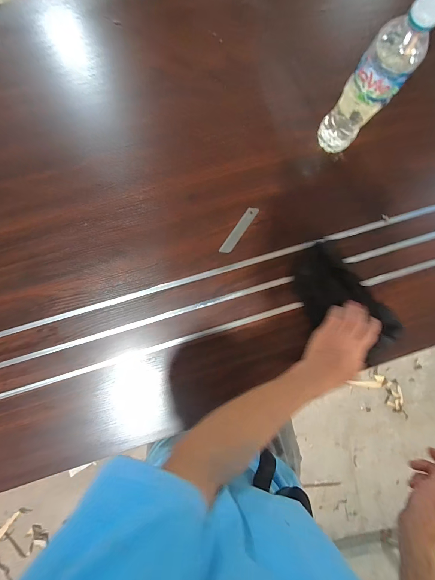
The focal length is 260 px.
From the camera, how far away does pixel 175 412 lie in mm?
448

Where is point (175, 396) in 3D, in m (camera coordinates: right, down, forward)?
(-0.073, 0.186, 0.448)

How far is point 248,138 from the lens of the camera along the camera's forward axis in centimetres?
49.8

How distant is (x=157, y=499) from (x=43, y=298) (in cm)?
37.2

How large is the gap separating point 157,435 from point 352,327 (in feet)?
1.257

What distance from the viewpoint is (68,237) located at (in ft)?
1.458

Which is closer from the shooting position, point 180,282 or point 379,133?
point 180,282

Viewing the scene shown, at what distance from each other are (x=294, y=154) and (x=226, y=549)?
579 millimetres

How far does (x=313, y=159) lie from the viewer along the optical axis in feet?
1.642

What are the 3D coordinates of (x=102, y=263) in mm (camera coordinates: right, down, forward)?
(-201, -47, 449)

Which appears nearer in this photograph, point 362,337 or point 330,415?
point 362,337

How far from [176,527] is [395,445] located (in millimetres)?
1653

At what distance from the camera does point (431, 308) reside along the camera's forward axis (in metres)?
0.507

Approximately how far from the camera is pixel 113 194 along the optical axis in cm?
46.0

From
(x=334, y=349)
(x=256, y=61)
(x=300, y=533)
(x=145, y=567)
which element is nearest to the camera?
(x=145, y=567)

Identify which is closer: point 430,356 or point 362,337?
point 362,337

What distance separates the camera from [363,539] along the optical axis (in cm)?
145.3

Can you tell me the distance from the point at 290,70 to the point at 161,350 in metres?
0.578

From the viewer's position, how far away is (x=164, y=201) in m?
0.460

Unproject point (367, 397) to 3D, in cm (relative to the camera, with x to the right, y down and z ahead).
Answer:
(79.1, 56.9, 136.2)

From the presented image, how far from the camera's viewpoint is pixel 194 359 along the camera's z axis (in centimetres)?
45.6

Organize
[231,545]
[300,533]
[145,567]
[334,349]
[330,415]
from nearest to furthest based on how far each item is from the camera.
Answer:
[145,567] < [231,545] < [300,533] < [334,349] < [330,415]

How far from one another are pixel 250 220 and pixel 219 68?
315 millimetres
